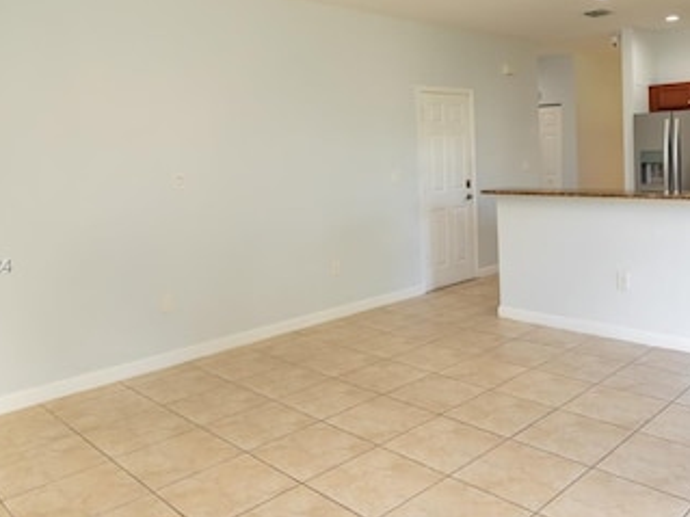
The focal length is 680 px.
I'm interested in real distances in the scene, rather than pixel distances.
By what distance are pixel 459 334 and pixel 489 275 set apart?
2266mm

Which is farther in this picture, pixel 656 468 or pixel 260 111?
pixel 260 111

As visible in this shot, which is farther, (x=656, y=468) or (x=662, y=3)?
(x=662, y=3)

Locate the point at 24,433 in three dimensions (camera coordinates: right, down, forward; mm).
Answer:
(-1646, 916, 3749)

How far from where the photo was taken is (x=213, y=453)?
3261mm

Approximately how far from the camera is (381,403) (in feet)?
12.1

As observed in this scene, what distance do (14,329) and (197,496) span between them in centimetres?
189

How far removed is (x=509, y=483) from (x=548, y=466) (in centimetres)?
23

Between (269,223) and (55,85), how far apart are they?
1.70 metres

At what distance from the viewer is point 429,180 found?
6419mm

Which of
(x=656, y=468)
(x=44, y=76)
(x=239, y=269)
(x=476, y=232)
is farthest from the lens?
(x=476, y=232)

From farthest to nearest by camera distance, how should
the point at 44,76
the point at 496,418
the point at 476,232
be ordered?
the point at 476,232, the point at 44,76, the point at 496,418

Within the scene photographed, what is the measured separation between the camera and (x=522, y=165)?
24.2 ft

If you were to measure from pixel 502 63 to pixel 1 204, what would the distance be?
4.96m

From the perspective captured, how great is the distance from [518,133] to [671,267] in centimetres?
339

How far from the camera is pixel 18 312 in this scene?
4.14m

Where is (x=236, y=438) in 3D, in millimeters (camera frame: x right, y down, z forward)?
(-518, 886, 3412)

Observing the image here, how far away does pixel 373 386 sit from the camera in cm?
400

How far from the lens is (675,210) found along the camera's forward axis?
414cm

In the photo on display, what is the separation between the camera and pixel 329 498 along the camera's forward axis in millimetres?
2712

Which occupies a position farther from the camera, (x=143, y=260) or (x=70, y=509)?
(x=143, y=260)

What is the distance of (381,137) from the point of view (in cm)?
597

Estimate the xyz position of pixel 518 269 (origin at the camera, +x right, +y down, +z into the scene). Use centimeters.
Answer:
(137, 9, 519)
